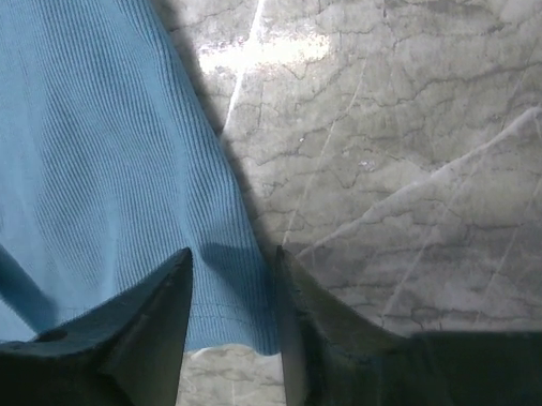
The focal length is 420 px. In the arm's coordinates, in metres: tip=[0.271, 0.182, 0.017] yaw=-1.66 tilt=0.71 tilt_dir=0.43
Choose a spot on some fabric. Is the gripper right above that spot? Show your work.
Fabric: pixel (61, 163)
Where the gripper would land: (238, 256)
Gap right in the image ≈ -0.080 m
Gap up in the image ≈ 0.029 m
Image right, in the arm's axes = (cos(yaw), sin(yaw)) = (cos(-1.66), sin(-1.66)) = (-0.089, -0.996)
Image up, in the arm's axes = (-sin(yaw), cos(yaw)) = (0.996, -0.089)
Move = gap right × image right + gap up × image up = -0.080 × (-0.089, -0.996) + 0.029 × (0.996, -0.089) = (0.036, 0.077) m
Goal = tip + move = (0.271, 0.182) + (0.036, 0.077) = (0.307, 0.259) m
Distance to move = √(0.036² + 0.077²) = 0.085 m
Lined up (within 0.02 m)? 0.085 ≥ 0.02, so no
